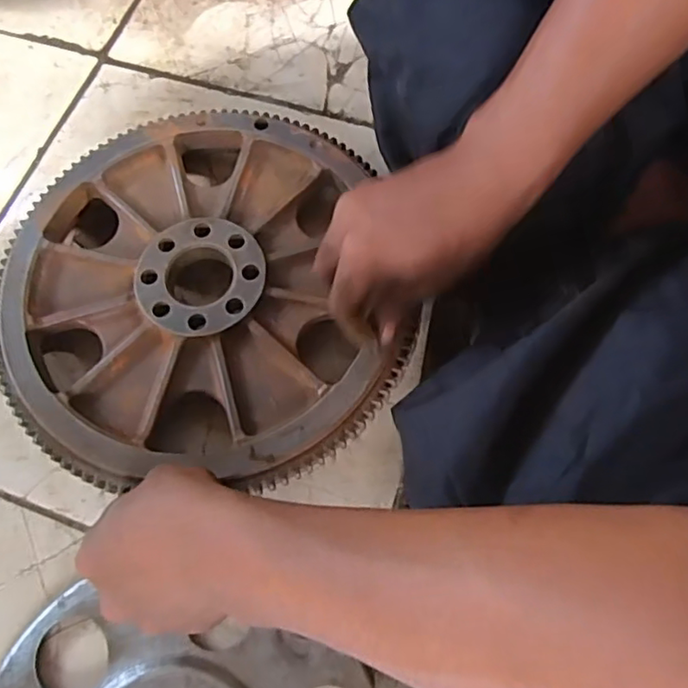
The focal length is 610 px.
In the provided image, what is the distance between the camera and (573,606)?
0.616 ft

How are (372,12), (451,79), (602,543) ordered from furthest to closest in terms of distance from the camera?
1. (372,12)
2. (451,79)
3. (602,543)

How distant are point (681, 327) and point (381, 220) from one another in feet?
0.54

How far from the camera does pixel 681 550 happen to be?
0.19 meters

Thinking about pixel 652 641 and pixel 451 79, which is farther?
pixel 451 79

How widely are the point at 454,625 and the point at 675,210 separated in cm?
30.9

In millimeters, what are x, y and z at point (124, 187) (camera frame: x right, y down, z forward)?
(-184, -131, 493)

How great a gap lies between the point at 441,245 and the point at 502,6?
0.474 feet

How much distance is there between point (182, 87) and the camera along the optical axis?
0.57 metres

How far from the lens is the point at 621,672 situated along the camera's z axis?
0.18 metres

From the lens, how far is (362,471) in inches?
17.60

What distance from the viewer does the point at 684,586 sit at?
18.0cm

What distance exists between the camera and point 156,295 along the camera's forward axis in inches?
17.40

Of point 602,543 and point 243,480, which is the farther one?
point 243,480

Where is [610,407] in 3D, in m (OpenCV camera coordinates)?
(0.124, 0.029, 0.293)

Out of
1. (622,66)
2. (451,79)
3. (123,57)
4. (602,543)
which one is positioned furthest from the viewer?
(123,57)

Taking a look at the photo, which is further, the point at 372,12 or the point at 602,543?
the point at 372,12

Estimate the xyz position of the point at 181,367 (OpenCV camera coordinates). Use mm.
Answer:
(-117, 17, 431)

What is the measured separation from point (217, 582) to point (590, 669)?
0.498 ft

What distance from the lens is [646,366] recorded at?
300 mm

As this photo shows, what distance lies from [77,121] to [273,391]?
1.129 ft

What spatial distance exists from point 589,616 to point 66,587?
35.7 centimetres

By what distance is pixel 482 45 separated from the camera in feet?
1.18
